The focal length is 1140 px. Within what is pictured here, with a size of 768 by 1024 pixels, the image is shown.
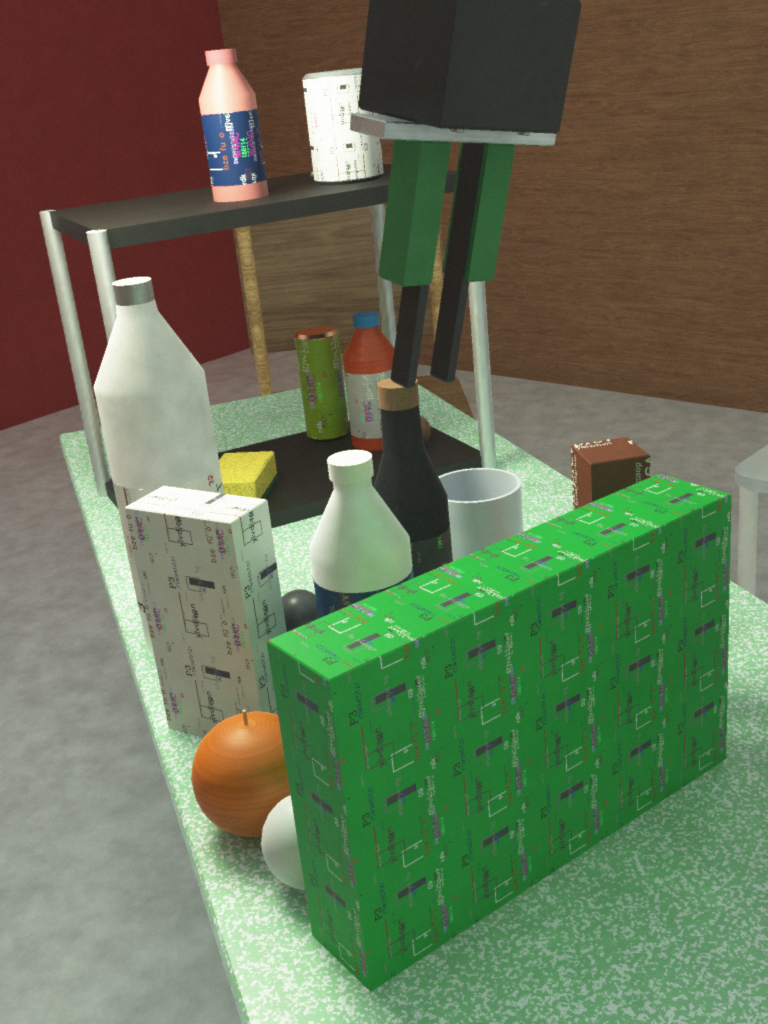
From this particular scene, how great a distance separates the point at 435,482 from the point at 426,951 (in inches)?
13.86

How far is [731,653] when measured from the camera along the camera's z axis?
882mm

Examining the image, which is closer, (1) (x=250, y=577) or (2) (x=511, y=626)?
(2) (x=511, y=626)

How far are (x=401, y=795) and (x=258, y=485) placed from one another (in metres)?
0.67

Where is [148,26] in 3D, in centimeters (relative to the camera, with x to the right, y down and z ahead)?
(-85.6, -176.5, 413.8)

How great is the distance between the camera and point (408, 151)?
0.41m

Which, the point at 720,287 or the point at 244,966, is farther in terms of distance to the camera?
the point at 720,287

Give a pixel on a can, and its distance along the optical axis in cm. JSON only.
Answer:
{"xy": [322, 383], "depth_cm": 136.6}

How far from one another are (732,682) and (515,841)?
279 millimetres

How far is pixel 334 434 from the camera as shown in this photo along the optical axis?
4.567ft

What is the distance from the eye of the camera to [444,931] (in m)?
0.63

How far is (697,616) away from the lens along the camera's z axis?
2.284 ft

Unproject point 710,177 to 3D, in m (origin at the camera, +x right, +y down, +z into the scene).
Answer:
(0.934, -0.957, 3.256)

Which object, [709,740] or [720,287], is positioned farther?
[720,287]

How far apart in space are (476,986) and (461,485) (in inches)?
20.56

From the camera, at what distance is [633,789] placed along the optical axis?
70.1 cm

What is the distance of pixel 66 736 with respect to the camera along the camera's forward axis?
211.0 cm

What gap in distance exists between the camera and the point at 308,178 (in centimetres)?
127.8
